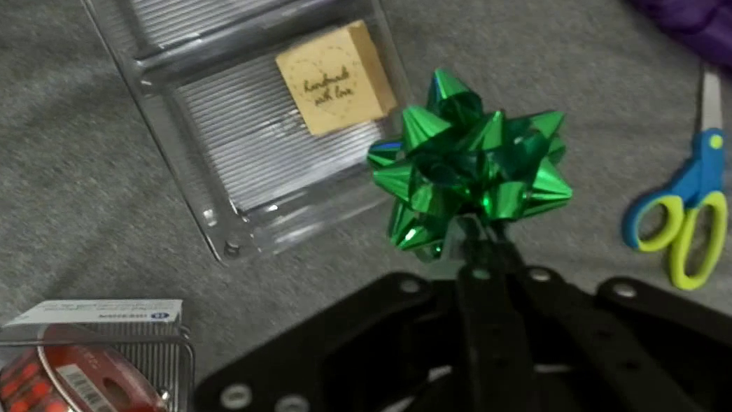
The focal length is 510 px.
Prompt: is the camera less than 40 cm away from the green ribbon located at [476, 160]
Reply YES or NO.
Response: YES

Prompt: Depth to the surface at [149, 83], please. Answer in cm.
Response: Somewhere near 29.9 cm.

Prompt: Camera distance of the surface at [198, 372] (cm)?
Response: It's 34.1 cm away.

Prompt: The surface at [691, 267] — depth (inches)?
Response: Approximately 16.0 in.

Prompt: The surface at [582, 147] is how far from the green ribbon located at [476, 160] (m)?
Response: About 0.242 m.

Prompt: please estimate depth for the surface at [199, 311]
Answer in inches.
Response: Around 13.1 in.

